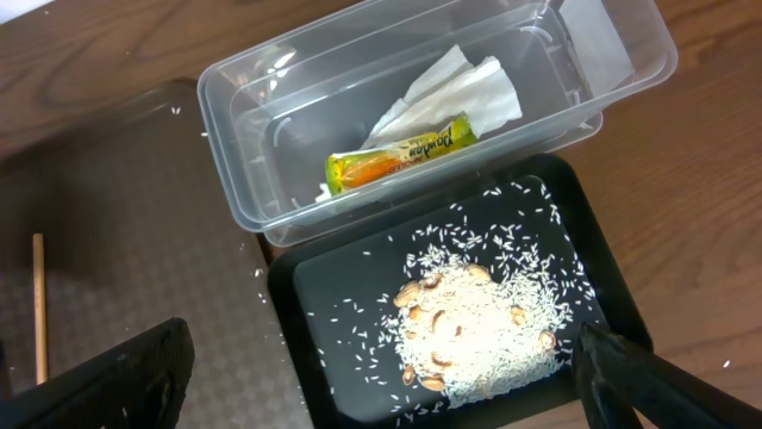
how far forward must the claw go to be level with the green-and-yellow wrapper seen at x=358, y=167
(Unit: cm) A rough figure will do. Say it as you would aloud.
twenty-four centimetres
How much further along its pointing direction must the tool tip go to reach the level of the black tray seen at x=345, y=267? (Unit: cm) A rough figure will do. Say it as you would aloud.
twenty-three centimetres
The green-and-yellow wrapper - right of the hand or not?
no
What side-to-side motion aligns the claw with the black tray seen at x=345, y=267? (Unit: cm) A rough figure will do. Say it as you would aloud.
left by three centimetres
